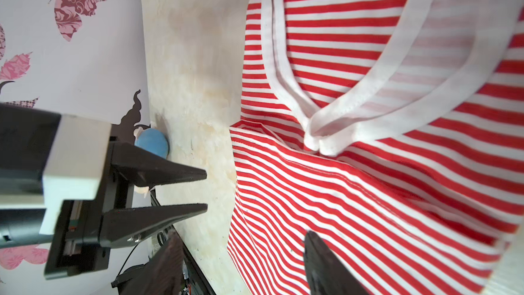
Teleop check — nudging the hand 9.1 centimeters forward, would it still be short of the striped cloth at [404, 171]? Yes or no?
no
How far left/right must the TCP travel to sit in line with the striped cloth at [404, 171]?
9.9 centimeters right
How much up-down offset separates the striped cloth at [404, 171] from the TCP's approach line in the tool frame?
1.2 centimeters up
